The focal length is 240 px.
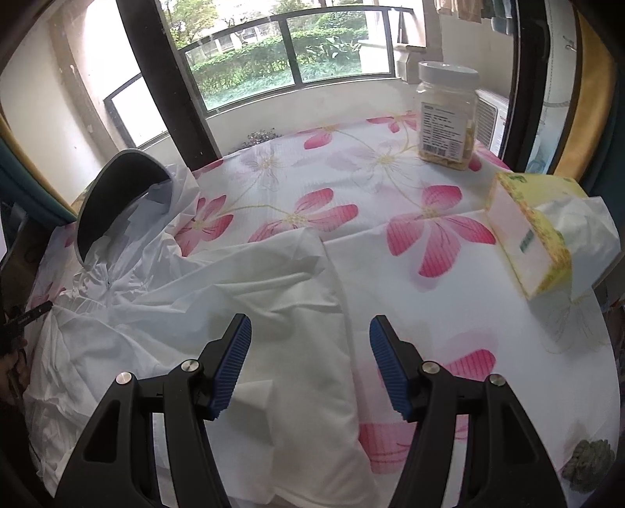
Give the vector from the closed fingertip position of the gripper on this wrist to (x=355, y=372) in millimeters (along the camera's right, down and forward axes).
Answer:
(26, 30, 1)

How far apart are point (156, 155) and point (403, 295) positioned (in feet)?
6.97

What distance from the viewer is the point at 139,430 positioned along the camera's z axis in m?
0.05

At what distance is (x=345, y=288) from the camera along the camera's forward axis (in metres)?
0.17

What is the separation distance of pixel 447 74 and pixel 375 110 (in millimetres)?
1726

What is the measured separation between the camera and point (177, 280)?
0.18m

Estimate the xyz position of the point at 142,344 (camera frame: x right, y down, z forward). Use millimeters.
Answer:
(-143, 71, 161)

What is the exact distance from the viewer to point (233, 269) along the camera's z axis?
0.18m

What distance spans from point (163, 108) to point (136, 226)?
23.5 cm

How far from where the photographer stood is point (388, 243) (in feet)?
0.58

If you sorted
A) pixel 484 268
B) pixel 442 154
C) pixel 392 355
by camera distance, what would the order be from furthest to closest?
pixel 442 154
pixel 484 268
pixel 392 355

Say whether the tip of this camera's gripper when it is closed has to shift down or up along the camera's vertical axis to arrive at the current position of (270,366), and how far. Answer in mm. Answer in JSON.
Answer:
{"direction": "down", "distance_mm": 28}

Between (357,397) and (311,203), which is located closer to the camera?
(357,397)

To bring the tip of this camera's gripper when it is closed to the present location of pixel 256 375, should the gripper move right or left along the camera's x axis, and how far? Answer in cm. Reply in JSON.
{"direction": "left", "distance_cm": 3.4}

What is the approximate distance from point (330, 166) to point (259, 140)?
141.6cm

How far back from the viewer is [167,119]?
0.33 metres

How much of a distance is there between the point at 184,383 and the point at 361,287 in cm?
12.6

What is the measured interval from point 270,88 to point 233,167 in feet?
5.22

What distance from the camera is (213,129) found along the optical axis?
4.900ft

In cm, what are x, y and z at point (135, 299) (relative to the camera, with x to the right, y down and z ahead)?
(-16.9, 3.8, 18.8)

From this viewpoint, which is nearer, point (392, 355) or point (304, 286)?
point (392, 355)

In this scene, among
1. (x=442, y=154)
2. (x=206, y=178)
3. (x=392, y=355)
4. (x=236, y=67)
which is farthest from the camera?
(x=236, y=67)

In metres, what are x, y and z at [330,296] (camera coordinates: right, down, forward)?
(0.013, 0.023, 0.153)

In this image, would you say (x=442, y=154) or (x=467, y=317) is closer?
(x=467, y=317)

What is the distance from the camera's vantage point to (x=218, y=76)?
1.27 metres

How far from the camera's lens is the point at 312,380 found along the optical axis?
0.425ft

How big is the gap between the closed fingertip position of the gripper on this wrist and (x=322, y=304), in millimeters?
23
